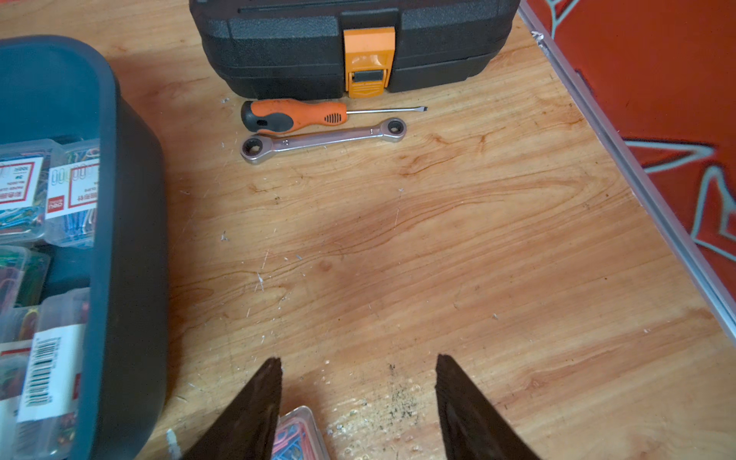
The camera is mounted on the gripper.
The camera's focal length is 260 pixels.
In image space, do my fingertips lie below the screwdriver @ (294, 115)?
Yes

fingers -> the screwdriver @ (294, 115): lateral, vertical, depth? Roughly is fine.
2 inches to the left, 3 inches up, 6 inches forward

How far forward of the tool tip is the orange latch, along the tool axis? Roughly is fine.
Approx. 6 inches

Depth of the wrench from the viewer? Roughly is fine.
Approx. 9 inches

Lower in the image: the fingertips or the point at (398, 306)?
The fingertips

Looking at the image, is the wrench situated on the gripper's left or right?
Left

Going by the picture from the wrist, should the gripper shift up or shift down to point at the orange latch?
Up

